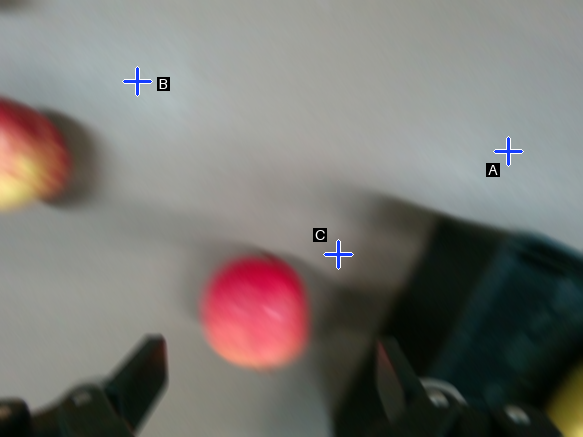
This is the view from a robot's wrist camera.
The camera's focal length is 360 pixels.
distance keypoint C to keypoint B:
20.3 centimetres.
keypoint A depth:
28.1 centimetres.
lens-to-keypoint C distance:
29.5 centimetres.
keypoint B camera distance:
26.3 centimetres.
